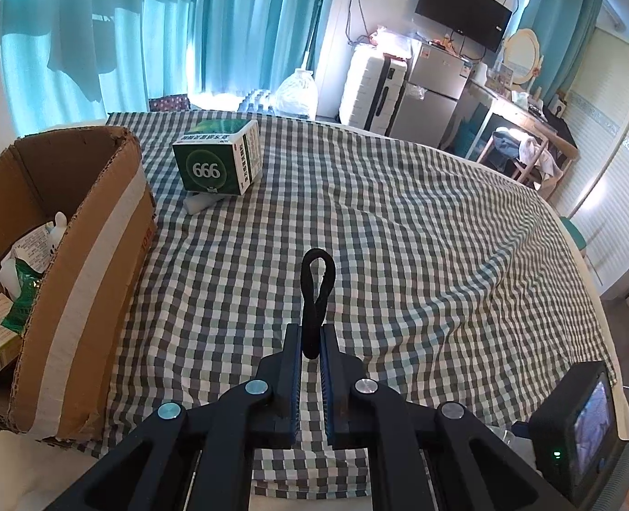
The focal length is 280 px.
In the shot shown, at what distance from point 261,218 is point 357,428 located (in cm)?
31.6

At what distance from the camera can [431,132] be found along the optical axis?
166.3cm

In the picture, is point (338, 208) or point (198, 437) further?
point (338, 208)

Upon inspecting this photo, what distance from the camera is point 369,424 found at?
0.07 m

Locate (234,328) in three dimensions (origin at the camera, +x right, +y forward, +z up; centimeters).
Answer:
(-7.9, 26.2, -7.1)

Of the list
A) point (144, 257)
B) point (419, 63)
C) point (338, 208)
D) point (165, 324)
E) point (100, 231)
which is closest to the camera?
point (100, 231)

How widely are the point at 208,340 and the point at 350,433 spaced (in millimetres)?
218

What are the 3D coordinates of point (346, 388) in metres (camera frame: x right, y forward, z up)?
(0.010, 0.079, -0.040)

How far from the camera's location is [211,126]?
0.32m

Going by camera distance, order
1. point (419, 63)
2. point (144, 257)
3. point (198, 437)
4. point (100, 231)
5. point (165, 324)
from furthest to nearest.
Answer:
point (419, 63) > point (144, 257) > point (165, 324) > point (100, 231) > point (198, 437)

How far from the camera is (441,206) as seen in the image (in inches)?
16.87

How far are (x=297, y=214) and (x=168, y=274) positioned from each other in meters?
0.18

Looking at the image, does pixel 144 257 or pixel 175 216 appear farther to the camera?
pixel 175 216

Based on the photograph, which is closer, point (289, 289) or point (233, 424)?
point (233, 424)

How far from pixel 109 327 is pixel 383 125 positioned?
179.7 centimetres

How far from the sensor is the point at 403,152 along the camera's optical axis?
47.5 cm

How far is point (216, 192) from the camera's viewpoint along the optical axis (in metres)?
0.34

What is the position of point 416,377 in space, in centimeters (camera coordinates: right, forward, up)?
(10.6, 25.9, -12.6)

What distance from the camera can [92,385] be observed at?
156 millimetres

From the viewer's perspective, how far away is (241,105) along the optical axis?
1.46 metres

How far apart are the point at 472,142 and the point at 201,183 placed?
1.98 m

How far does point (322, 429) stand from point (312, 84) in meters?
1.62

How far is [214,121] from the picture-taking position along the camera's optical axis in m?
0.33
